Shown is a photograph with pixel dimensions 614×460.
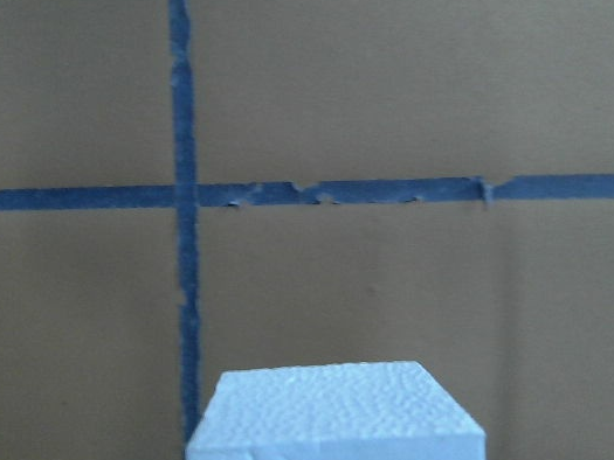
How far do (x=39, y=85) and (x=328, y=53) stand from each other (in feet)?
0.43

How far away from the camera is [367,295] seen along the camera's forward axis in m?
0.23

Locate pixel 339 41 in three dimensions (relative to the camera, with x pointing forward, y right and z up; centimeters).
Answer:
(23.2, 1.4, 8.1)

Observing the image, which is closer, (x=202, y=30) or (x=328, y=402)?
(x=328, y=402)

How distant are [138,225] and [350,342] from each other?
106 millimetres

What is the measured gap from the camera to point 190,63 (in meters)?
0.24

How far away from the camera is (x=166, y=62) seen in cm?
23.8

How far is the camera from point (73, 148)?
0.24m

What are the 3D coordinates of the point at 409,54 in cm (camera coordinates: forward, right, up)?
(23.0, 4.3, 7.4)

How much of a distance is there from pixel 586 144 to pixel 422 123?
0.216 ft

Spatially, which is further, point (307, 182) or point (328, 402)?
point (307, 182)

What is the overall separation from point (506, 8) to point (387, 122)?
6.7cm

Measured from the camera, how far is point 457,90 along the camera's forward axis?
22.8cm

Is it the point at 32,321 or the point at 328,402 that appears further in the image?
the point at 32,321

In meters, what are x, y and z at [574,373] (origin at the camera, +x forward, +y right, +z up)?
(0.223, 0.109, -0.058)

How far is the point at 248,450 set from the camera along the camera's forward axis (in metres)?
0.10

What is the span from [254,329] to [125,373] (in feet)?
0.20

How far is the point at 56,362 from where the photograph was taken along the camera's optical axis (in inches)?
9.46

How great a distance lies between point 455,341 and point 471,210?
55 millimetres

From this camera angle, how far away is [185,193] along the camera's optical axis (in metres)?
0.24

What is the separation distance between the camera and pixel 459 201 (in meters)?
0.23
